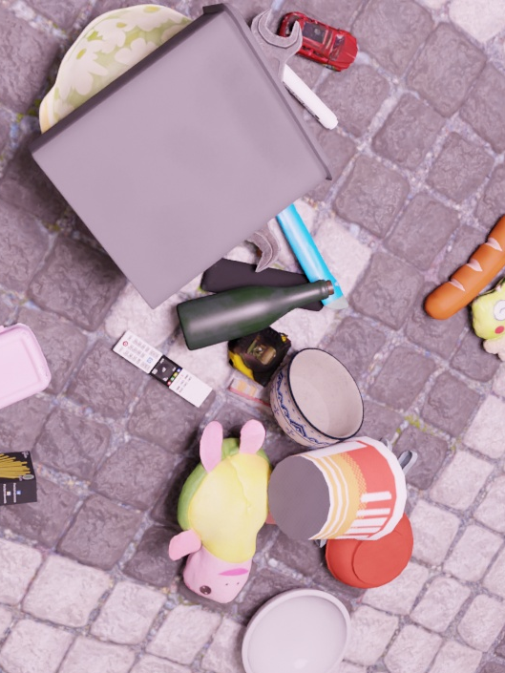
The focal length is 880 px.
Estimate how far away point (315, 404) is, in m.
0.989
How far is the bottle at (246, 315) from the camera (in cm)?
96.9
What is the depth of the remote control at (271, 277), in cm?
100.0
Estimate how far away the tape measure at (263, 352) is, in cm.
100.8
